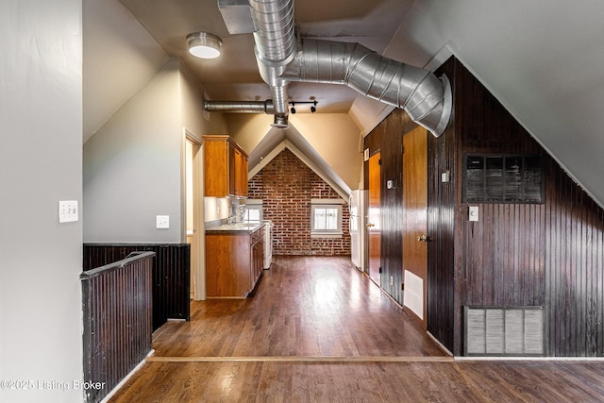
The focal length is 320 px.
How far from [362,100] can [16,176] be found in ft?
14.3

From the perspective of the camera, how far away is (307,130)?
5984mm

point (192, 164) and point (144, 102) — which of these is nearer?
point (144, 102)

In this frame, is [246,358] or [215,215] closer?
[246,358]

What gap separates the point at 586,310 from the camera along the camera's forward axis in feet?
8.75

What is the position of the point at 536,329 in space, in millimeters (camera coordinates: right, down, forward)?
(1911, 1046, 2645)

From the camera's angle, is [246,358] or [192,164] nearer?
[246,358]

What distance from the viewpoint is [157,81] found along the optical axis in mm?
3436

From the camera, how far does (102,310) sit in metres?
2.01

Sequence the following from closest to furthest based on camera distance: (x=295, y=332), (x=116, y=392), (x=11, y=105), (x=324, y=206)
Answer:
1. (x=11, y=105)
2. (x=116, y=392)
3. (x=295, y=332)
4. (x=324, y=206)

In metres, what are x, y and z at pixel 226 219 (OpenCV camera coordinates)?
(-1.31, 0.31, 5.58)

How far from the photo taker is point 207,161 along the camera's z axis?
14.3 ft

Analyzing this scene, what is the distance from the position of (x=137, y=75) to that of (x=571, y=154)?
3867 millimetres

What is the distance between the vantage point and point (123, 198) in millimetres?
3361

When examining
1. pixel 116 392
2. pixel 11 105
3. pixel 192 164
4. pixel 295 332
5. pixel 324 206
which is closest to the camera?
pixel 11 105

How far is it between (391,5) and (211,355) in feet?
10.4

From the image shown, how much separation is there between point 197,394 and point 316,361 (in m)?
0.91

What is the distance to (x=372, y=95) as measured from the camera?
289cm

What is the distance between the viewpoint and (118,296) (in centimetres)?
219

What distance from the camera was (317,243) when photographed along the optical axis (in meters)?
7.96

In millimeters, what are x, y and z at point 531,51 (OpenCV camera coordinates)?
(1487, -971, 2100)

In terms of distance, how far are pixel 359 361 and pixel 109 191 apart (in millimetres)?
2913

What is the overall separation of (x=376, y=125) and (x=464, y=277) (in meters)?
3.06
